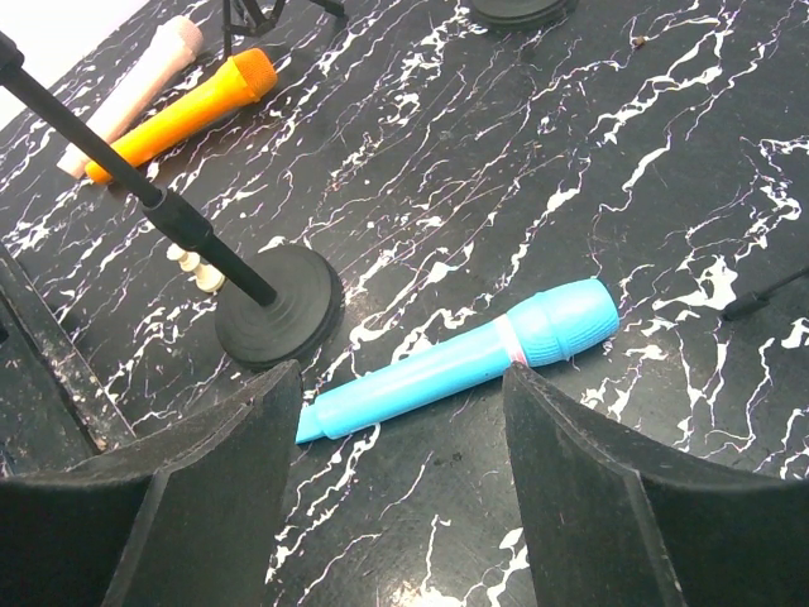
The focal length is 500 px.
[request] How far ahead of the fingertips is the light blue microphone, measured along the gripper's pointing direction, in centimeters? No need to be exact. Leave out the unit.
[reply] 10
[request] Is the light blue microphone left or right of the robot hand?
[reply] right
